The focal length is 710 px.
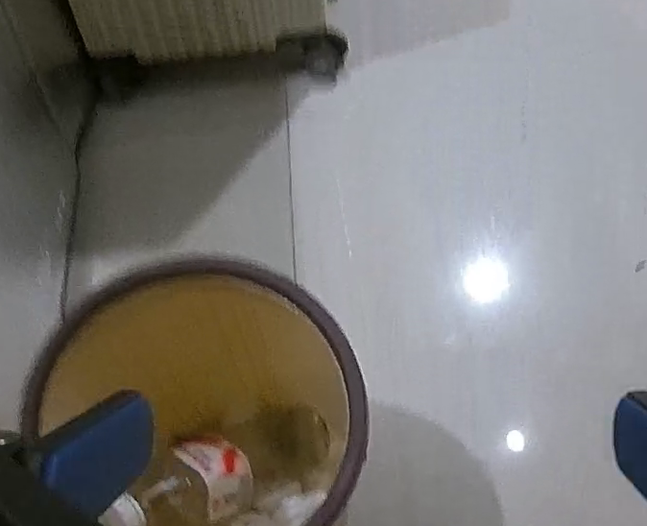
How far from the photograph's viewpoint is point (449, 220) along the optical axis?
84.5 centimetres

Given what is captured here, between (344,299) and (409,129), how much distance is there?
0.265 m

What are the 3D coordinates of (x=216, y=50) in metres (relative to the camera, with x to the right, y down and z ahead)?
(-0.150, -0.288, 0.941)

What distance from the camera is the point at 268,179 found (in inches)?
35.28

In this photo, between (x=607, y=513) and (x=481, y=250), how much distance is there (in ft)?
1.096

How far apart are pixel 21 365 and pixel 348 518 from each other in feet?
1.189

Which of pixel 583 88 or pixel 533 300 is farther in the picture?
pixel 583 88

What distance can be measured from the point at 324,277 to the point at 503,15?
53.0 centimetres

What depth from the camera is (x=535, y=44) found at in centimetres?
99.6

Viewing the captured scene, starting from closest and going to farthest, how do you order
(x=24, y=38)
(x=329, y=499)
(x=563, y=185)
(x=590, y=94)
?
(x=329, y=499), (x=24, y=38), (x=563, y=185), (x=590, y=94)

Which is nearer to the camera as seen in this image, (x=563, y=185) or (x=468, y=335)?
(x=468, y=335)

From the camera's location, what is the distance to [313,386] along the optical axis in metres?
0.560

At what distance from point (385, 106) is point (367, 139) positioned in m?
0.066

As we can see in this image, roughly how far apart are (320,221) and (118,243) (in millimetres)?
252

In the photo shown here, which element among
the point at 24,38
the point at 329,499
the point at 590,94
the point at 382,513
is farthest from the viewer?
the point at 590,94

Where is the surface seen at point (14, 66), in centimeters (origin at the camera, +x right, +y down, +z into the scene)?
(-34.7, -21.2, 72.3)

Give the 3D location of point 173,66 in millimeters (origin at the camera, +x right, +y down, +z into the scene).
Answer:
(-226, -287, 1017)

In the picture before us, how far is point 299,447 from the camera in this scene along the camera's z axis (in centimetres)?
67.9

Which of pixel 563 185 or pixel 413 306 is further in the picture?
pixel 563 185

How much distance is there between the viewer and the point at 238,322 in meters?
0.566

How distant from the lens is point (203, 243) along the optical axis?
0.853 meters

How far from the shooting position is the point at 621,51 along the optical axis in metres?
0.979

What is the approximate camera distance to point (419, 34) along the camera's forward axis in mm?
1023
